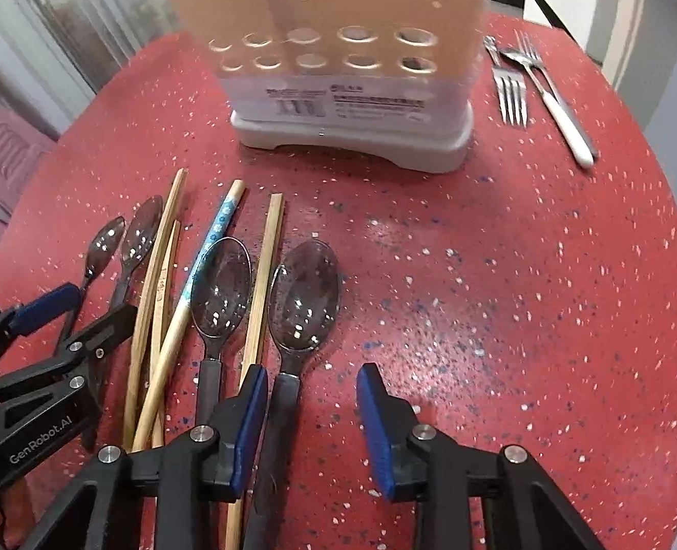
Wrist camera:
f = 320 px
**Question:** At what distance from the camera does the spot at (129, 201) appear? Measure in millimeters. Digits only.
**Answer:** 204

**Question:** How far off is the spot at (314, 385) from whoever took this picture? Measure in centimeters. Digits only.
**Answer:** 13

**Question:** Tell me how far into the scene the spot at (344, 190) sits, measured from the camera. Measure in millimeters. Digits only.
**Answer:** 176

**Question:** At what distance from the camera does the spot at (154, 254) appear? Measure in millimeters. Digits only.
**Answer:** 163

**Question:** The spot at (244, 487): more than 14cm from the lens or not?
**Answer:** No.

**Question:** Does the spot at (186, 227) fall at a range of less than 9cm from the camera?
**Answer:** No.

